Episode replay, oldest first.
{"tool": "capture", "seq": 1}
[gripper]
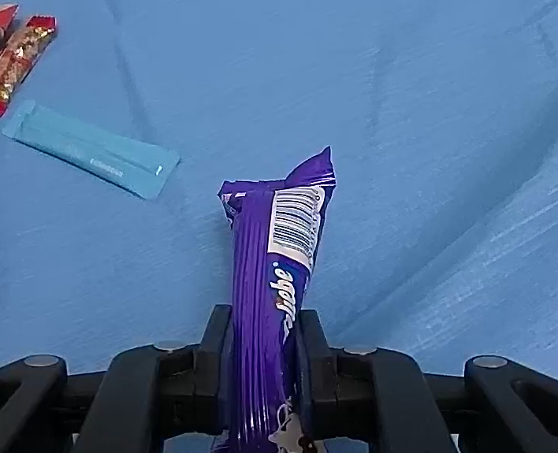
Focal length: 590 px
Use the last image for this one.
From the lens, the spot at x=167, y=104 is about 26.4 centimeters away.
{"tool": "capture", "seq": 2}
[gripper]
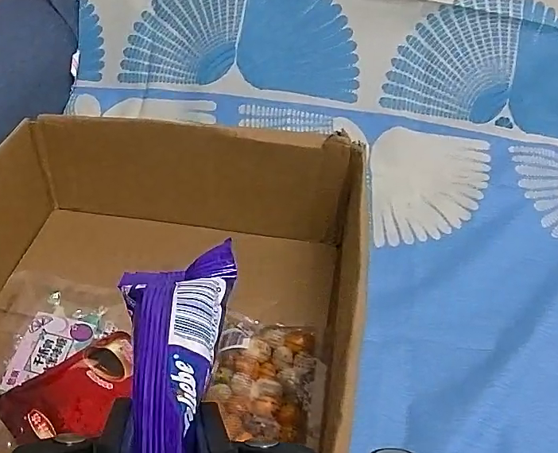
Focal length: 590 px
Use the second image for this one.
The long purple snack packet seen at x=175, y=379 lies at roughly 13.2 centimeters from the camera.
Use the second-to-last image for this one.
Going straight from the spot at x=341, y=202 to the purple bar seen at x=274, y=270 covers 8.5 centimeters.
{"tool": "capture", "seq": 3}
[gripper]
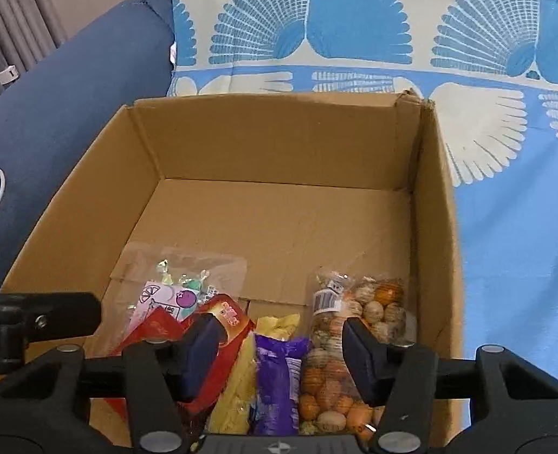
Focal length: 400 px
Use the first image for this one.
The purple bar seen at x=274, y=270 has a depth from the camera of 14.0 centimeters.
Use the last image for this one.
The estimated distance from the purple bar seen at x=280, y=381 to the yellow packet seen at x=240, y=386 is 2.7 centimeters.
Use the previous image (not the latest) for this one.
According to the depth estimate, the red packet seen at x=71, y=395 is 35.7 centimeters from the camera.
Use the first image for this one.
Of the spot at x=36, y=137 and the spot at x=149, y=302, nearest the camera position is the spot at x=149, y=302.
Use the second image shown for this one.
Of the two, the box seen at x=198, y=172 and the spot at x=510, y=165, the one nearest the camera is the box seen at x=198, y=172.
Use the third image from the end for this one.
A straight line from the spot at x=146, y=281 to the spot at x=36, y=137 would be 10.6 centimeters long.
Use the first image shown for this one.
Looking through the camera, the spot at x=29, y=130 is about 27.1 centimeters away.
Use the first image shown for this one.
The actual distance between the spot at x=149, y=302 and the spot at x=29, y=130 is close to 12.2 centimeters.
